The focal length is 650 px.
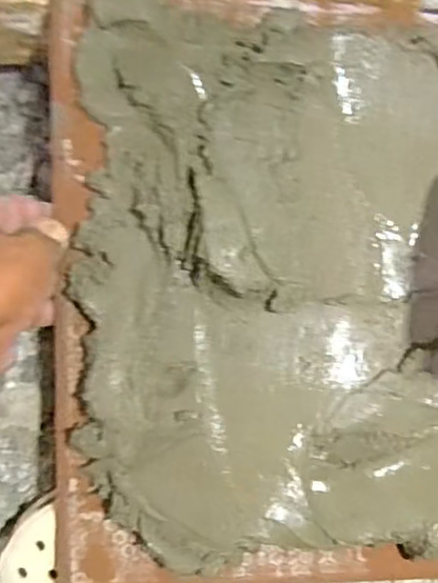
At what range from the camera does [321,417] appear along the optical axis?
0.432 meters

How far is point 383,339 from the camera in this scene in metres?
0.444

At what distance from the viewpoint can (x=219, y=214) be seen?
1.383 feet

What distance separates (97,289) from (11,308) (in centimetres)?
8.2

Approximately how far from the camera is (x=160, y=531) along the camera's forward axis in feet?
1.333

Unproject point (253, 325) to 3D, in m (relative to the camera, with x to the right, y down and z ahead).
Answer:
(0.024, 0.025, 0.442)

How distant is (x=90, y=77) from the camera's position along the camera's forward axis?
0.454 m

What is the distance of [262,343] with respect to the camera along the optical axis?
0.441 metres

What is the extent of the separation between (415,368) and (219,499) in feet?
0.532

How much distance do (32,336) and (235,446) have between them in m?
0.169

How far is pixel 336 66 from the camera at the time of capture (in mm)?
450

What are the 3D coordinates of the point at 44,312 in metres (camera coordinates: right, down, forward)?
(-0.111, 0.017, 0.445)

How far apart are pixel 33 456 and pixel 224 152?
25.5cm

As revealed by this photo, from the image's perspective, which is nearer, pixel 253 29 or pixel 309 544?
pixel 309 544

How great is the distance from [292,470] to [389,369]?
0.098 metres

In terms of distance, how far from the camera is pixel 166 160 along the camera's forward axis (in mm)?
435

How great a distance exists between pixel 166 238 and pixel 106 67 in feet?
0.371

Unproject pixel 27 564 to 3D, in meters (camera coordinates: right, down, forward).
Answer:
(-0.131, 0.188, 0.440)

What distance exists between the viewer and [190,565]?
40.3 centimetres
